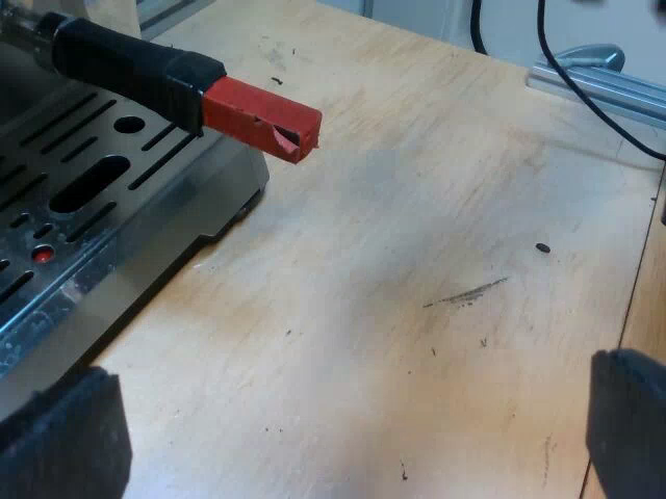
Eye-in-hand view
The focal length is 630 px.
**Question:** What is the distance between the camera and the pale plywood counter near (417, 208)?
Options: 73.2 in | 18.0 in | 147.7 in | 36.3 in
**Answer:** 18.0 in

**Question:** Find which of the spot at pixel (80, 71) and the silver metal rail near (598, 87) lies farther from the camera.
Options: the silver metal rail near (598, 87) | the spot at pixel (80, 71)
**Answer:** the silver metal rail near (598, 87)

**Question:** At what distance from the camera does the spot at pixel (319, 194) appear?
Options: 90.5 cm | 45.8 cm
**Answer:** 45.8 cm

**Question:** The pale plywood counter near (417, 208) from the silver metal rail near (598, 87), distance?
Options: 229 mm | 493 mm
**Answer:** 229 mm

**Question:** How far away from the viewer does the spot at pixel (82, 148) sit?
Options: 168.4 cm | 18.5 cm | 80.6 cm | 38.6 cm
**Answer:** 38.6 cm

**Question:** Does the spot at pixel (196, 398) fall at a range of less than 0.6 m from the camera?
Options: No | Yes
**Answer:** Yes

